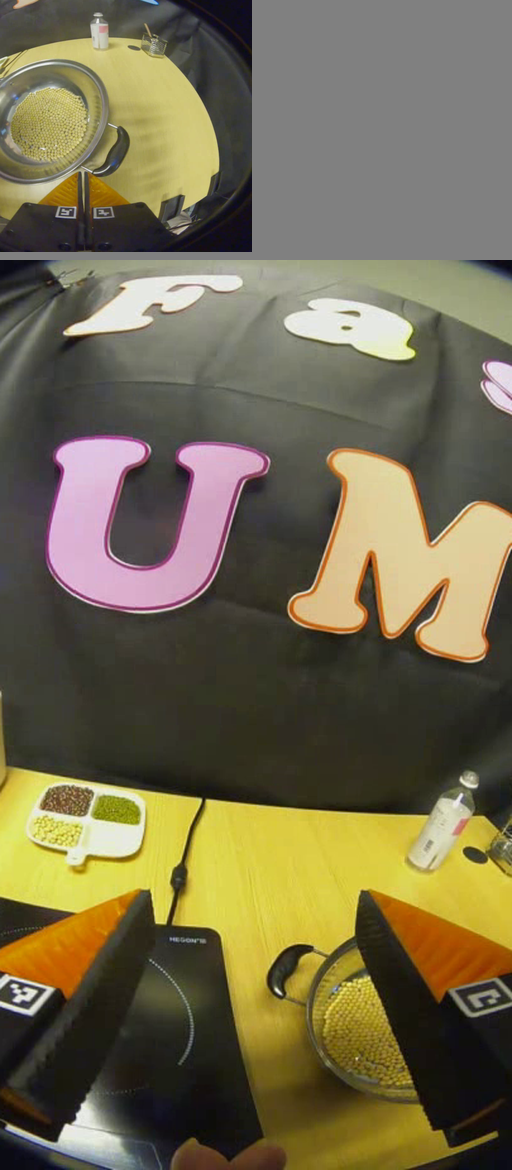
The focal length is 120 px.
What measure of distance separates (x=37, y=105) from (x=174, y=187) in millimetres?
375

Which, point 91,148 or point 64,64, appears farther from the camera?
point 64,64

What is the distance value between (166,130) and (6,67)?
64.8 cm

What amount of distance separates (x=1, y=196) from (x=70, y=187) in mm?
227

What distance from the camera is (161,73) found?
0.38 metres

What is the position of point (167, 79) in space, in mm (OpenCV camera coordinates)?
(155, -172, 364)

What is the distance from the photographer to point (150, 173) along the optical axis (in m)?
0.22

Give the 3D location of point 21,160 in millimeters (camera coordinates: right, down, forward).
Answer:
(-186, 78, 148)

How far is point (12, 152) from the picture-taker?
14.6cm

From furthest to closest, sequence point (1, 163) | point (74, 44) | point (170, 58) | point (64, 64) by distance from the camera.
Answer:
1. point (170, 58)
2. point (74, 44)
3. point (64, 64)
4. point (1, 163)

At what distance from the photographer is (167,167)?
0.764 ft

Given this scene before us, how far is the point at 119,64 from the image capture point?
348mm

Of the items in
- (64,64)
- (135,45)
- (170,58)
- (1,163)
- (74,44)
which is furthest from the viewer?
(170,58)

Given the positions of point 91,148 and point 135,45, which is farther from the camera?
point 135,45

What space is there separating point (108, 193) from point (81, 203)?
30 millimetres

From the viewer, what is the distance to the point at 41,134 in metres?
0.19

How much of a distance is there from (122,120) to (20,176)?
228 millimetres

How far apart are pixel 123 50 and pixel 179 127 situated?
391mm

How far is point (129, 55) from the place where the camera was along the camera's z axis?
38.7cm

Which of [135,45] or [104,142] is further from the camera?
[135,45]

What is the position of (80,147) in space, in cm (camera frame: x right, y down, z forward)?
(-7.8, 4.2, 19.0)

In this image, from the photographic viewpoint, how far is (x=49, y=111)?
0.21 m

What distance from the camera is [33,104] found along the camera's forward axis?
0.664ft
